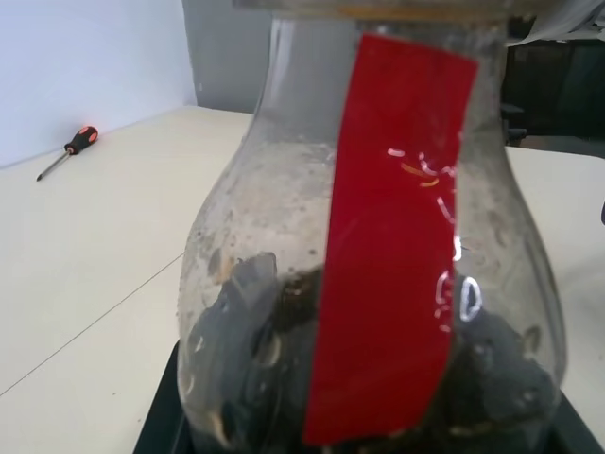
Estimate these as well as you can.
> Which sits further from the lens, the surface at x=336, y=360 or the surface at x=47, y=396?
surface at x=47, y=396
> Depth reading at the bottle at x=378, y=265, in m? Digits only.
0.076
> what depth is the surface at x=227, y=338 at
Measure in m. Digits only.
0.067
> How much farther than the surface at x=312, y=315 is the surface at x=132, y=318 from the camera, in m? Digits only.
0.227
